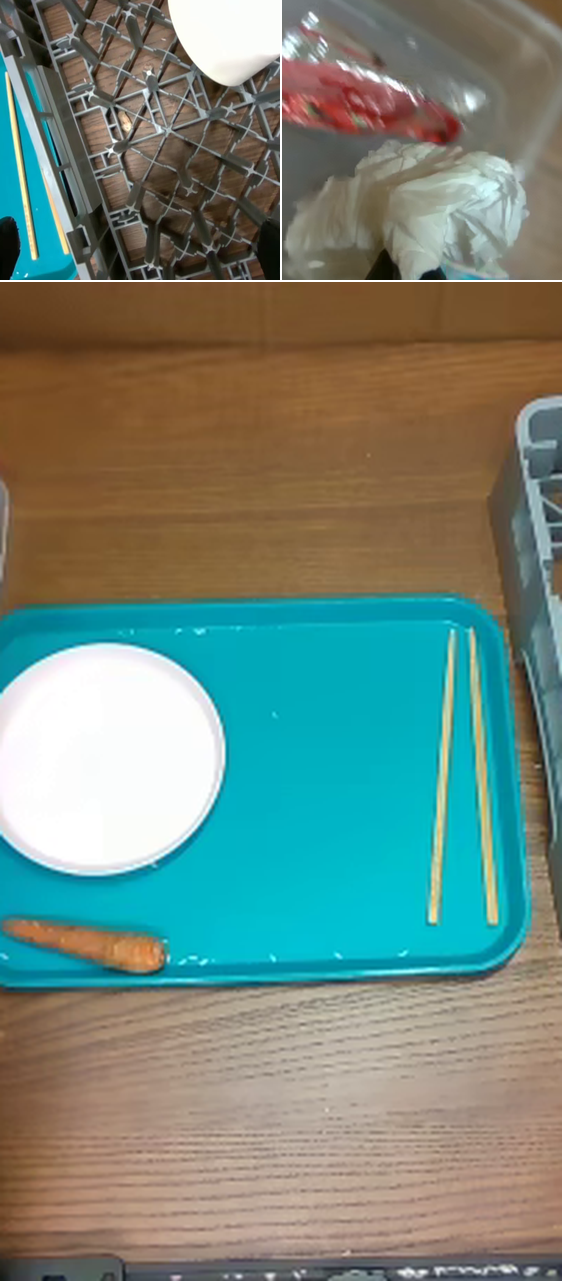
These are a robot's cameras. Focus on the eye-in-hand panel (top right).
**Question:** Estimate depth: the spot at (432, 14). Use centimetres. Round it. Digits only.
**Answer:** 29

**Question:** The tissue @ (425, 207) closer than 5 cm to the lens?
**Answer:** no

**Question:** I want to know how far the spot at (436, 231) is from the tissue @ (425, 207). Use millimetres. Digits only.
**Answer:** 6

